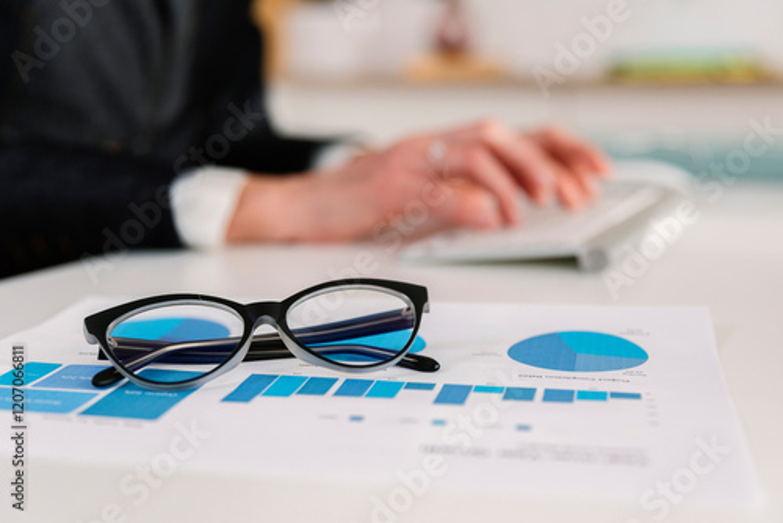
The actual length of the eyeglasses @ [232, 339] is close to 13.4 centimetres.
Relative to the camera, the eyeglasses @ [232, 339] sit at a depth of 52.6 centimetres.
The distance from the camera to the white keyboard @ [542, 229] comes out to 80.8 centimetres.
